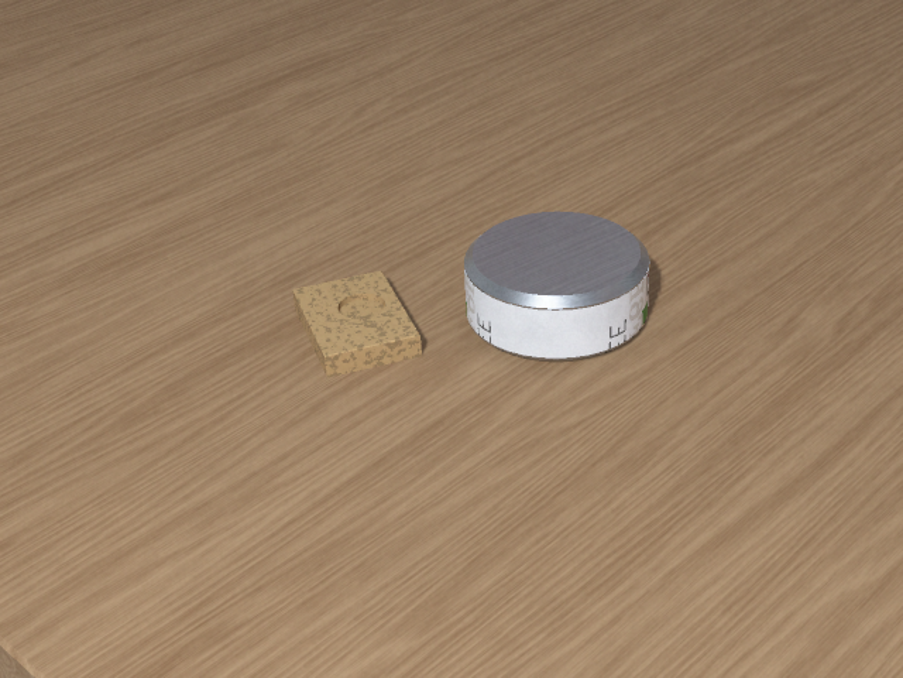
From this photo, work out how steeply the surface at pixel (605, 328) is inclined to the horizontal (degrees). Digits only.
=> 90
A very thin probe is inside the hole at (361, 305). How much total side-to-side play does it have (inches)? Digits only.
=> 0.9
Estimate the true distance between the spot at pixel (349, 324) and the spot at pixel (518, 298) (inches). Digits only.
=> 3.2
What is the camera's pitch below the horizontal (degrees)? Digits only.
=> 33
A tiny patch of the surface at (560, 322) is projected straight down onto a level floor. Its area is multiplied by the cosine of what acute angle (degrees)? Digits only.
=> 90
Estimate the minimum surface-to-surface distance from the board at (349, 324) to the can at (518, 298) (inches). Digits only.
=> 1.1
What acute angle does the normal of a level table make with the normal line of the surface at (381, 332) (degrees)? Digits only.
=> 0
